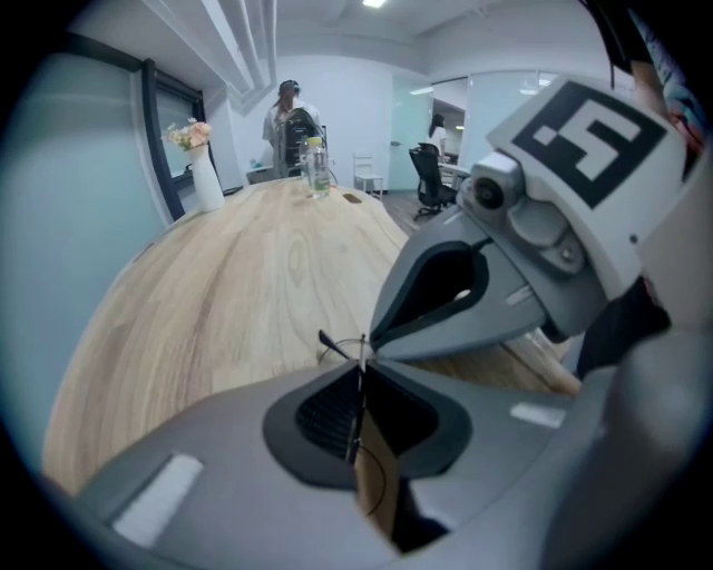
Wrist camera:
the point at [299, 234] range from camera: 289 millimeters.
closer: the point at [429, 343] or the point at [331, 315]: The point at [429, 343].
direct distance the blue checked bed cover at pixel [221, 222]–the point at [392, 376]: Blue checked bed cover not found.
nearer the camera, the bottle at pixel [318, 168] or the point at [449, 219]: The point at [449, 219].
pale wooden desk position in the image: [255, 279]
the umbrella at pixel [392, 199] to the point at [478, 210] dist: Not found.
